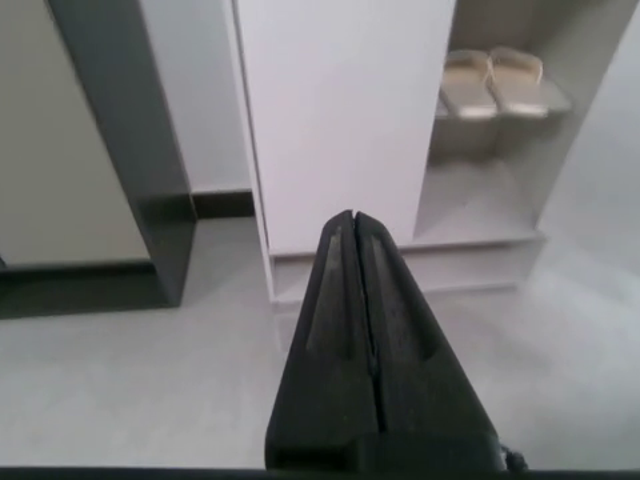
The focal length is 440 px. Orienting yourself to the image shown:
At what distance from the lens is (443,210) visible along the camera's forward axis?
93.6 cm

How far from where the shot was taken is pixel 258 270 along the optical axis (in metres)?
1.037

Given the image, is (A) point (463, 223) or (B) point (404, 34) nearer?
(B) point (404, 34)

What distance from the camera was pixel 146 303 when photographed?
927 mm

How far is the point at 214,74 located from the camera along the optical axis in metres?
0.917

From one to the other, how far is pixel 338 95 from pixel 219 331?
1.793 feet

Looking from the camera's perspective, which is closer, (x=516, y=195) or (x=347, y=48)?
(x=347, y=48)

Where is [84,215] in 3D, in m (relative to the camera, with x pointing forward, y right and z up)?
(0.744, -0.399, 0.041)

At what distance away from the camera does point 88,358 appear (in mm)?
880

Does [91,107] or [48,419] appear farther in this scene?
[48,419]

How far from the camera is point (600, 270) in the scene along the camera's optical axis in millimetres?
1012

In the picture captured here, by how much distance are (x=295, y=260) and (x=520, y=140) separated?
56.0cm

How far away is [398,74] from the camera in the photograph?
61.5 cm

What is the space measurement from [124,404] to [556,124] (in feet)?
3.118

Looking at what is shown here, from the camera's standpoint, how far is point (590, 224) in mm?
804

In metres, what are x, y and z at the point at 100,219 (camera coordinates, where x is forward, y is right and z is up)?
(0.752, -0.376, 0.035)

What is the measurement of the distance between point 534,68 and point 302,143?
458mm

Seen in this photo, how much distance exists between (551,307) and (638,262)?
0.212 m

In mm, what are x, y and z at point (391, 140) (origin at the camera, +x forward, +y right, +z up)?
(691, 110, 154)

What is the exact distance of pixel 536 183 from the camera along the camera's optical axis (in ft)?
2.955

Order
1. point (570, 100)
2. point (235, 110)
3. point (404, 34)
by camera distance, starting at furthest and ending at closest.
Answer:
point (235, 110), point (570, 100), point (404, 34)

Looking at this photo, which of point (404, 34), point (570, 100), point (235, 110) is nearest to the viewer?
point (404, 34)

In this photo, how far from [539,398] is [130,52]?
3.150 feet
